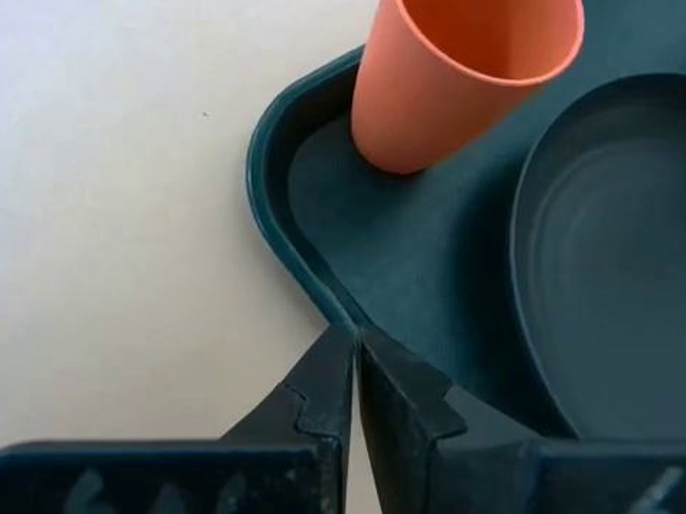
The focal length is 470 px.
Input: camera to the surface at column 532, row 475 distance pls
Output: 3.7 cm
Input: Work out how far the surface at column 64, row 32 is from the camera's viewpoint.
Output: 26.1 cm
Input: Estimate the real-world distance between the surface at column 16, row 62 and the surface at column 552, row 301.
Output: 32.0 cm
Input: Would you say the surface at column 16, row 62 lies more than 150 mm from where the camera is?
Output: yes
